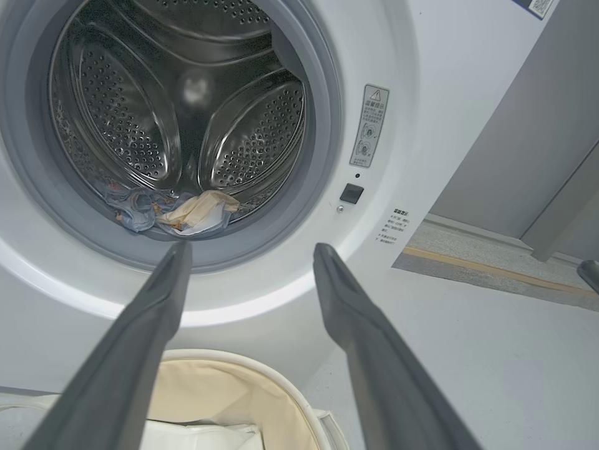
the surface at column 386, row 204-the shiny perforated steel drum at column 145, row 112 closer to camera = surface at column 386, row 204
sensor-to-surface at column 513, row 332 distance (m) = 1.183
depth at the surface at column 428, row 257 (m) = 1.350
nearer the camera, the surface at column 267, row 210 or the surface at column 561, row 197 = surface at column 267, row 210
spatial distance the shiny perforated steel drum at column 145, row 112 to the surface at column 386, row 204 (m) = 0.472
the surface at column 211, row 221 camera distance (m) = 0.419
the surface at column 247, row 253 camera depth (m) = 0.380
